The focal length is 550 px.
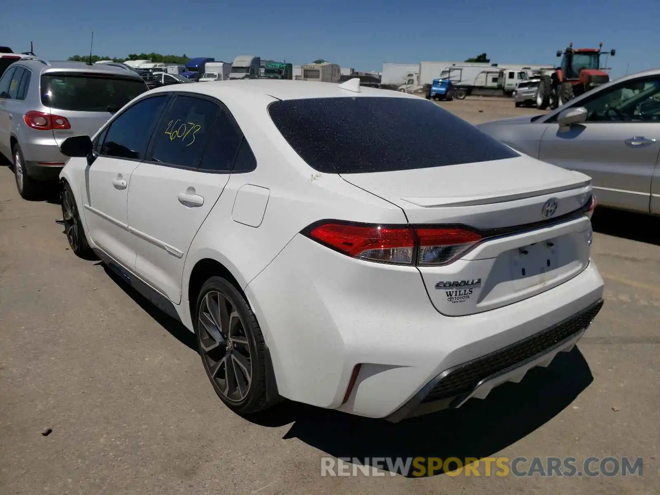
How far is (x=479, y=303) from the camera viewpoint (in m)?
2.21

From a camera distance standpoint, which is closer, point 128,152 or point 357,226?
point 357,226

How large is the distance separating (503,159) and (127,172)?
237cm

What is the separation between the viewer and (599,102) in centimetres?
584

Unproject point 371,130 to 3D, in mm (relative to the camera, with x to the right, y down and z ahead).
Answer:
(209, -593, 2797)

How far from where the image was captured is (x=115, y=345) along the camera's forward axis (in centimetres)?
355

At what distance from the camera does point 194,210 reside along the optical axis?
113 inches

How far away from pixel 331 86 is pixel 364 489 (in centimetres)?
227

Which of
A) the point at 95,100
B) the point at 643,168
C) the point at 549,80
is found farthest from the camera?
the point at 549,80

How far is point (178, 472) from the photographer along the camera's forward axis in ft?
8.00

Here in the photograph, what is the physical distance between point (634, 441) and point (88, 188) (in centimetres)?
401

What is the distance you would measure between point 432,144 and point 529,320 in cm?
101

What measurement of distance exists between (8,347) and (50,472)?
4.49 ft

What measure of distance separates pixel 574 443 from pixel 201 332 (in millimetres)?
1962

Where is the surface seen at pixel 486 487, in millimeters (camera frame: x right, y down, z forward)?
(667, 1027, 2367)

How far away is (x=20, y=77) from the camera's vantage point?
7.41m

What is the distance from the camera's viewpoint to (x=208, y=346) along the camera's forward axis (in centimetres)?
297

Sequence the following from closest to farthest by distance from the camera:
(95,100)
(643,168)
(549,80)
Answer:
(643,168)
(95,100)
(549,80)

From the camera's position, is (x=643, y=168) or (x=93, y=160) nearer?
(x=93, y=160)

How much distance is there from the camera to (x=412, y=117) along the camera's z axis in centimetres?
309

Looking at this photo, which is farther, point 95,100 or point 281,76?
point 281,76

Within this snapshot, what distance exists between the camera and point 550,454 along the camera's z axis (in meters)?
2.57

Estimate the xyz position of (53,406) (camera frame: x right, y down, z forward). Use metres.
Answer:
(-1.44, 0.83, 2.88)
